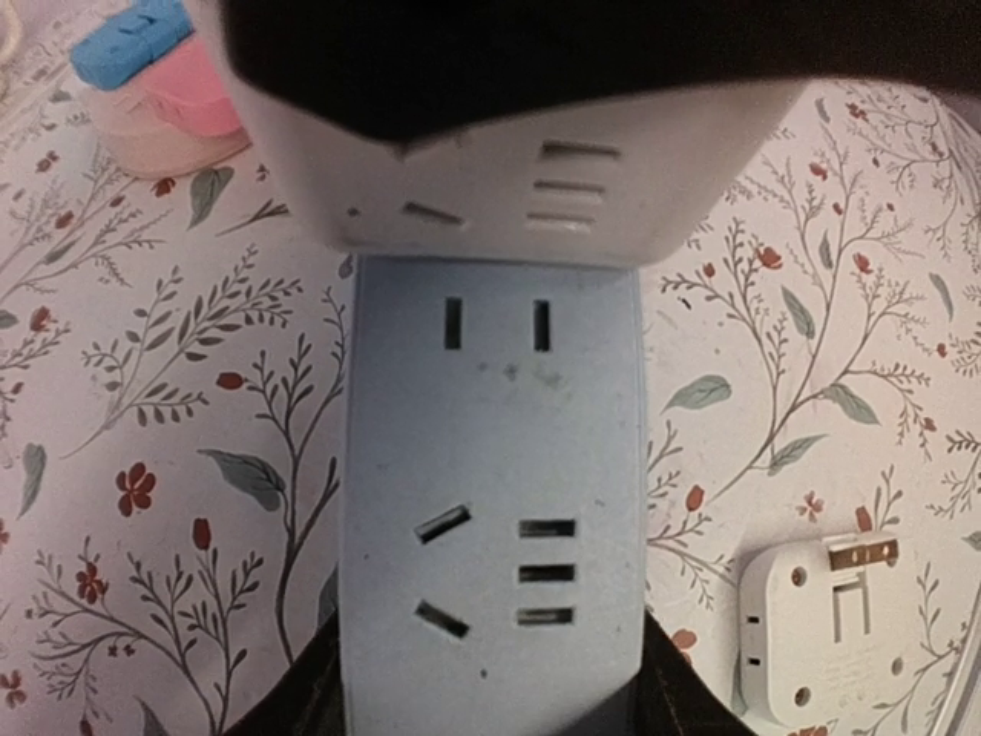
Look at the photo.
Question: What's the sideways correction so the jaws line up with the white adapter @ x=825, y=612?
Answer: Right 98 mm.

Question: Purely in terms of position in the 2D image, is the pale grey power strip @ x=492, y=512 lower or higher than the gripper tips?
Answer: Higher.

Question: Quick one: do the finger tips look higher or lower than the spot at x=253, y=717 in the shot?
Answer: Higher.

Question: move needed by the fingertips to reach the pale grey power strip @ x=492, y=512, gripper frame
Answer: Right 1 mm, up 38 mm, back 8 mm.

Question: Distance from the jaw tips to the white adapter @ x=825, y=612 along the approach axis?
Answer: Approx. 13 mm.

